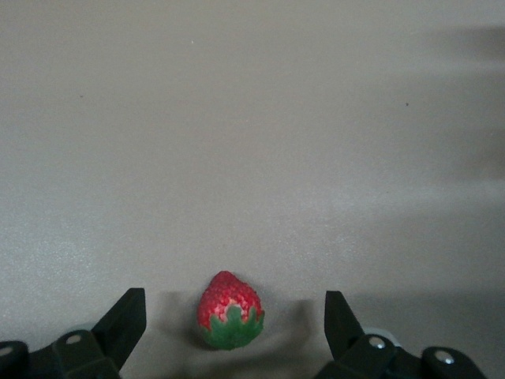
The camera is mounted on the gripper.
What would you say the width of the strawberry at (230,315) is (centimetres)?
3.1cm
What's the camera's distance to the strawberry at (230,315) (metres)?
0.135m
